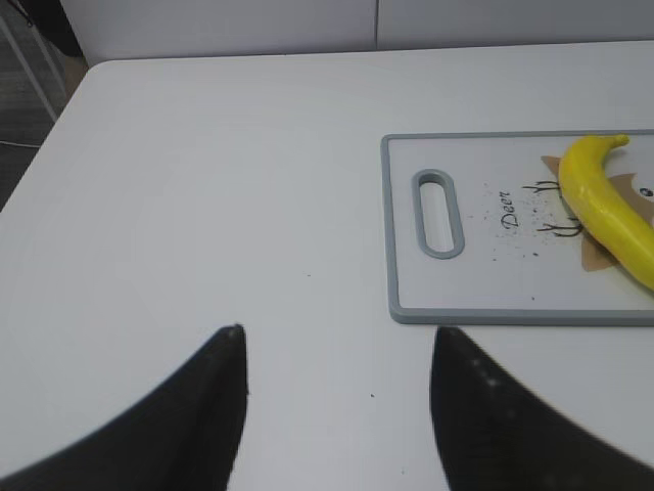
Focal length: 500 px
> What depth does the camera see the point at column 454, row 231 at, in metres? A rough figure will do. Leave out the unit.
0.45
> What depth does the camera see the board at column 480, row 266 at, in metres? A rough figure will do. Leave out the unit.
0.43
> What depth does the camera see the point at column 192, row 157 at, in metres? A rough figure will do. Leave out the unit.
0.55
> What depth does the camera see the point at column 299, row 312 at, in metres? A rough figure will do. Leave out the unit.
0.41
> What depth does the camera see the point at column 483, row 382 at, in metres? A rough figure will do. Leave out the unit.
0.09
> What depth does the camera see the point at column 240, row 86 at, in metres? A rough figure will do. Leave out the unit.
0.63
